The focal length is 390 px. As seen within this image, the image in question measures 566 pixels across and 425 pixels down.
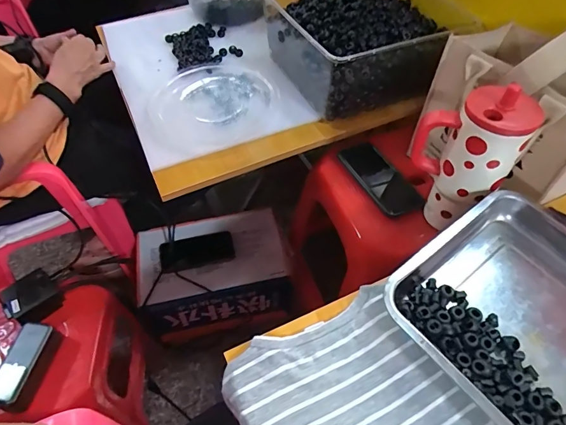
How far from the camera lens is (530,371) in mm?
408

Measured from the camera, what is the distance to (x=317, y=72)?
0.678 metres

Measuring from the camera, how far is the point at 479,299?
453 millimetres

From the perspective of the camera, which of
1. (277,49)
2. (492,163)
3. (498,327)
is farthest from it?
(277,49)

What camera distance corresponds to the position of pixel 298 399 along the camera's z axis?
40.0cm

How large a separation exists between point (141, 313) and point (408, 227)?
56.2 centimetres

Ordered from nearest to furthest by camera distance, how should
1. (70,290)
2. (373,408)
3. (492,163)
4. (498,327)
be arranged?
(373,408) < (498,327) < (492,163) < (70,290)

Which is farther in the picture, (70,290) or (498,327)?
(70,290)

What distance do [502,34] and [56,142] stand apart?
75.1 centimetres

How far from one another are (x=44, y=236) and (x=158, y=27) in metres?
0.590

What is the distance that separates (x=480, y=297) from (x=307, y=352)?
206mm

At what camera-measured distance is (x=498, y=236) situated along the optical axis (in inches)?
20.00

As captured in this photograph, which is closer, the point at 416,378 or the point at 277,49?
the point at 416,378

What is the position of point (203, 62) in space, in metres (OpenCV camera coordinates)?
(-0.166, -0.311, 0.802)

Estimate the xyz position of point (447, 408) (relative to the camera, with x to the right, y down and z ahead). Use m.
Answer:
(0.161, 0.192, 0.396)

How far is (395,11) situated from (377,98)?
0.181 metres

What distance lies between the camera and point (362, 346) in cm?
43.3

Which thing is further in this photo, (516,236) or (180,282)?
(180,282)

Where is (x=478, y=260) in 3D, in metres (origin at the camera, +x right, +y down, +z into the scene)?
(0.236, 0.058, 0.484)

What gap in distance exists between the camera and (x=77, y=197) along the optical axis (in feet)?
2.444

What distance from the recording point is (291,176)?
3.269 ft

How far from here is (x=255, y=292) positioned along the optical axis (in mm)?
874

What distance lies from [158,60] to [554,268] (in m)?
0.779
